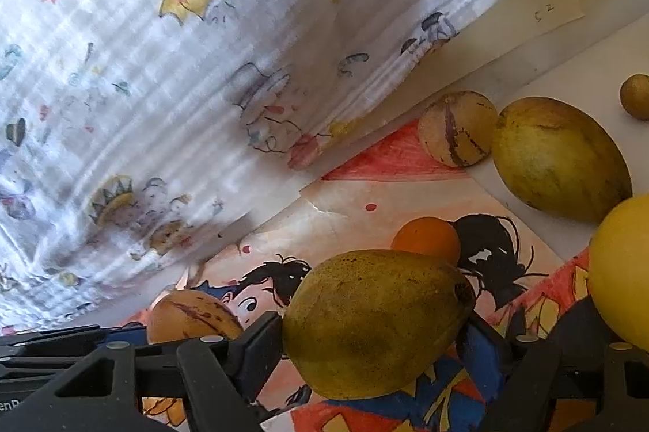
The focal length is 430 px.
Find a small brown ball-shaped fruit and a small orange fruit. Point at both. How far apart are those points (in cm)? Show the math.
Small brown ball-shaped fruit: pixel (642, 96), depth ~ 19.8 cm
Small orange fruit: pixel (426, 240), depth ~ 19.9 cm
Gap across the image ~ 14.7 cm
Depth gap = 19.9 - 19.8 = 0.1 cm
Straight-line distance = sqrt(gap across the image**2 + depth gap**2) = sqrt(14.7**2 + 0.1**2) = 14.7 cm
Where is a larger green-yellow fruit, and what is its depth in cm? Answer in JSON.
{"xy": [561, 160], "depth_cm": 16.7}
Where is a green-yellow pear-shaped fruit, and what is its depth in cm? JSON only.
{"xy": [377, 324], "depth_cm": 12.0}
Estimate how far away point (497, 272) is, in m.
0.193
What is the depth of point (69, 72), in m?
0.174
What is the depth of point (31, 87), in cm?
17.0
